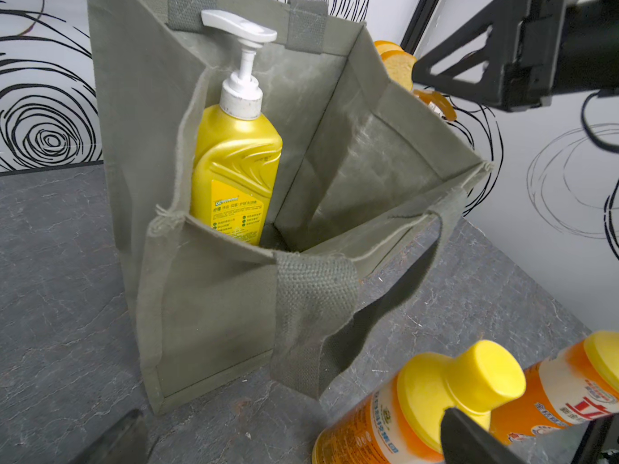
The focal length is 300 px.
Would the tool's pointing direction hit within 3 centimetres of the yellow bottle at pixel 240,144? Answer yes or no.
No.
How far is the small orange bottle at pixel 607,375 beyond where the jaws currently end, along the gripper axis?
About 10.5 centimetres.
Which way should the end effector shift to line up with the small orange bottle at pixel 607,375, left or right?
Right.
What's the distance to the yellow bottle at pixel 240,144 from the camera position?
About 26.1 centimetres.
